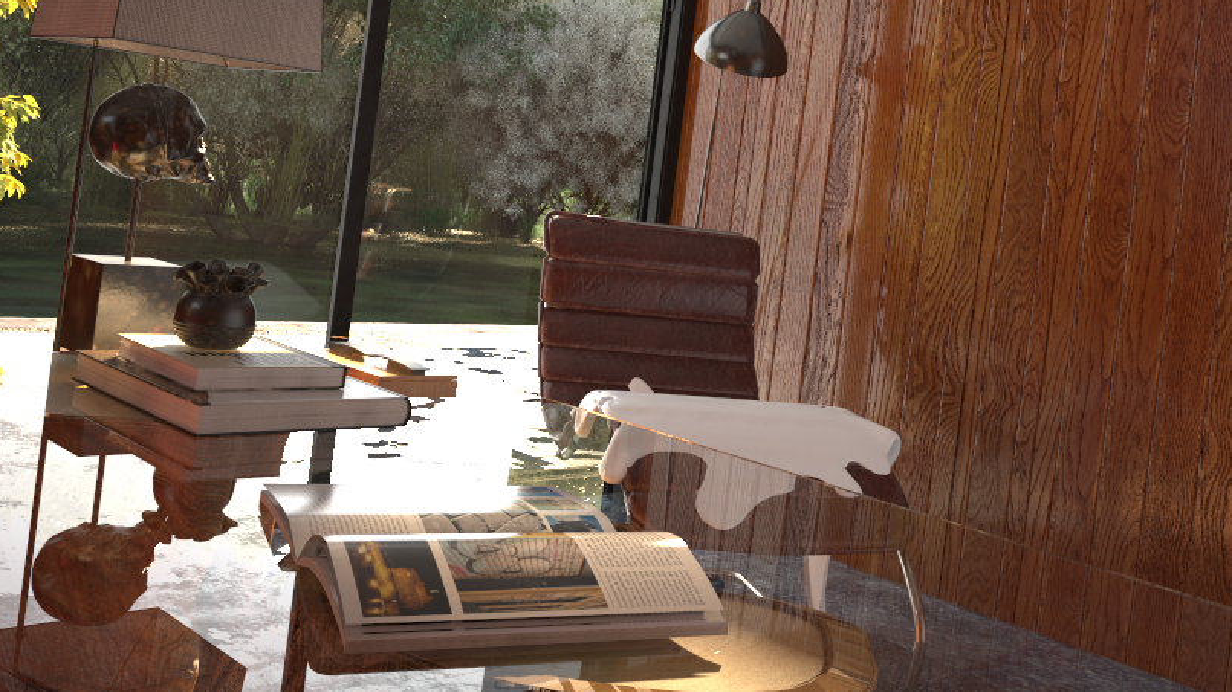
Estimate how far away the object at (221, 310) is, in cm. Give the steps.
Endpoints: (176, 279), (266, 279)
Physical size ≈ 11.7 cm
Apparent size = 266 - 176 = 90 px
Focal length ≈ 1360 px
Distance = focal length · physical size / apparent size = 1360 · 11.7 / 90 = 176.8 cm
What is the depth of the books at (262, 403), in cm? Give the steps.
Endpoints: (75, 378), (410, 416)
Physical size ≈ 44.0 cm
Apparent size = √((410 - 75)² + (416 - 378)²) = 337 px
Distance = focal length · physical size / apparent size = 1360 · 44.0 / 337 = 177.6 cm
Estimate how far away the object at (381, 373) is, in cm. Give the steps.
Endpoints: (322, 354), (455, 391)
Physical size ≈ 20.7 cm
Apparent size = √((455 - 322)² + (391 - 354)²) = 138 px
Distance = focal length · physical size / apparent size = 1360 · 20.7 / 138 = 204.0 cm
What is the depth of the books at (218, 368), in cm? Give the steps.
Endpoints: (124, 358), (342, 365)
Physical size ≈ 28.4 cm
Apparent size = √((342 - 124)² + (365 - 358)²) = 218 px
Distance = focal length · physical size / apparent size = 1360 · 28.4 / 218 = 177.2 cm
